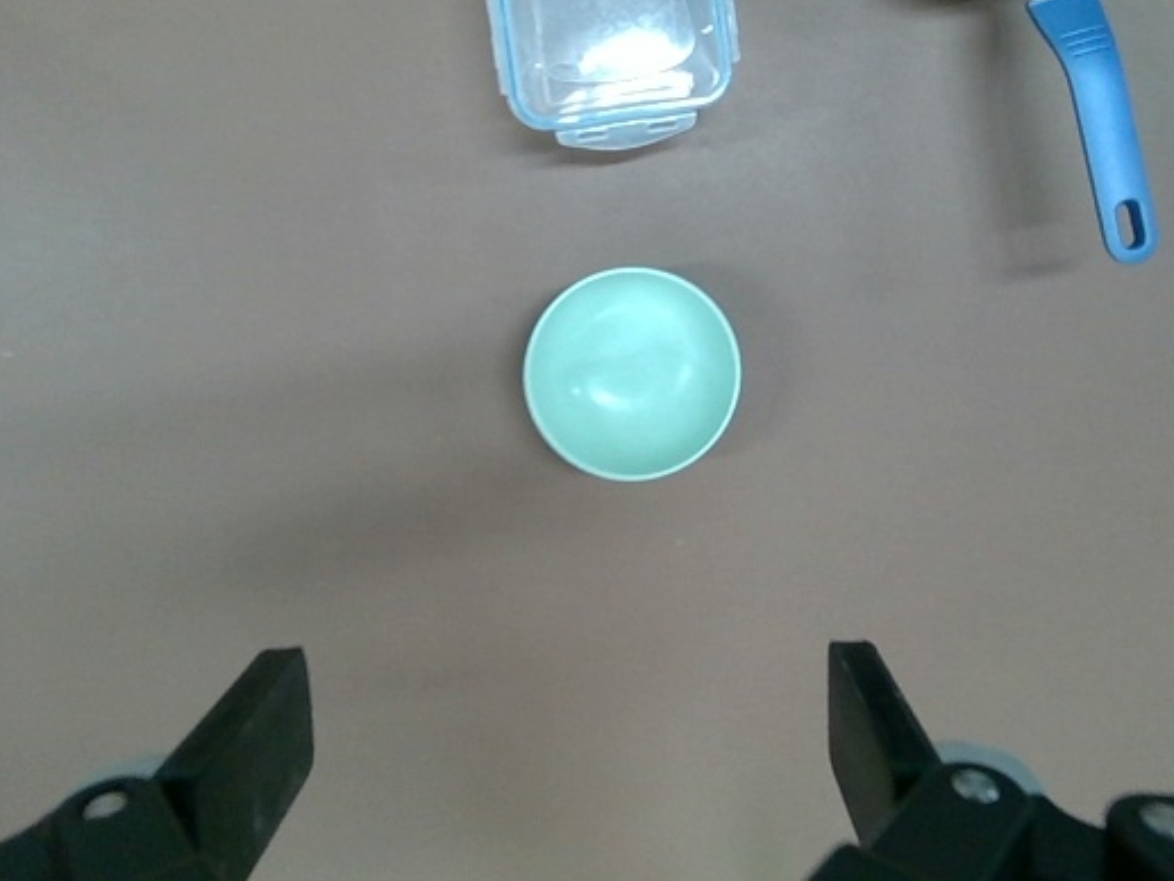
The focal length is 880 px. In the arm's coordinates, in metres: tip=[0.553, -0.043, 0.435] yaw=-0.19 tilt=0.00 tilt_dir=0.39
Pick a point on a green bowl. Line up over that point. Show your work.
Green bowl: at (634, 368)
Going straight down, the gripper lands at: (603, 356)
Offset right in the picture ≈ 0.020 m
Offset up in the picture ≈ -0.009 m
Picture right, in the arm's axes = (cos(yaw), sin(yaw)) = (cos(-0.19), sin(-0.19)) = (0.982, -0.189)
Picture up, in the arm's axes = (-sin(yaw), cos(yaw)) = (0.189, 0.982)
Move = offset right × picture right + offset up × picture up = 0.020 × (0.982, -0.189) + (-0.009) × (0.189, 0.982) = (0.018, -0.013) m
Goal = tip + move = (0.553, -0.043) + (0.018, -0.013) = (0.571, -0.056) m
Distance to move = √(0.018² + (-0.013)²) = 0.022 m
Lined up before moving (within 0.02 m)? 0.022 ≥ 0.02, so no
